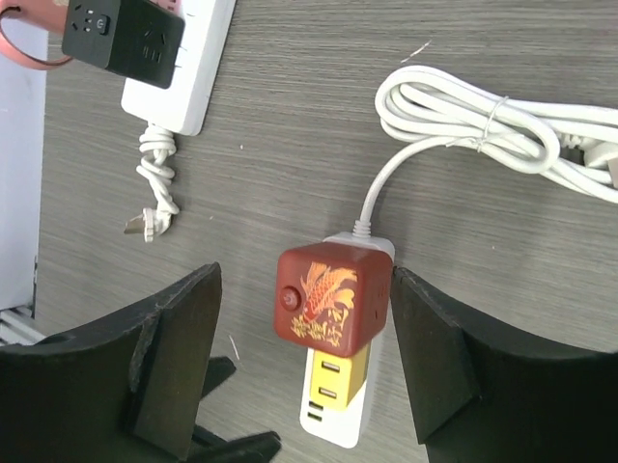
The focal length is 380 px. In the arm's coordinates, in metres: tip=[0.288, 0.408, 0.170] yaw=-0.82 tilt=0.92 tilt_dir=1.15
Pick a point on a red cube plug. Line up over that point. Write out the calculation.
Red cube plug: at (333, 294)
Where the gripper would land: (365, 256)
Gap right in the picture ≈ -0.013 m
Gap up in the picture ≈ -0.020 m
Picture right, in the arm's axes = (cos(yaw), sin(yaw)) = (cos(-0.82), sin(-0.82)) = (0.682, -0.731)
Picture up, in the arm's axes = (-sin(yaw), cos(yaw)) = (0.731, 0.682)
Move = gap right · picture right + gap up · picture up = -0.013 · (0.682, -0.731) + (-0.020) · (0.731, 0.682) = (-0.023, -0.004) m
Target = tip + move = (0.288, 0.408) + (-0.023, -0.004) = (0.265, 0.404) m
Length of the move = √((-0.023)² + (-0.004)²) = 0.023 m
Lined up before the move (within 0.02 m)? 0.023 ≥ 0.02, so no
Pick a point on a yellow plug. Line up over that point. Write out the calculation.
Yellow plug: at (338, 381)
Where the gripper would land: (365, 256)
Gap right in the picture ≈ -0.017 m
Gap up in the picture ≈ -0.078 m
Picture right, in the arm's axes = (cos(yaw), sin(yaw)) = (cos(-0.82), sin(-0.82)) = (0.682, -0.731)
Picture up, in the arm's axes = (-sin(yaw), cos(yaw)) = (0.731, 0.682)
Move = gap right · picture right + gap up · picture up = -0.017 · (0.682, -0.731) + (-0.078) · (0.731, 0.682) = (-0.069, -0.041) m
Target = tip + move = (0.288, 0.408) + (-0.069, -0.041) = (0.219, 0.367) m
Length of the move = √((-0.069)² + (-0.041)²) = 0.080 m
Lined up before the move (within 0.02 m)? 0.080 ≥ 0.02, so no
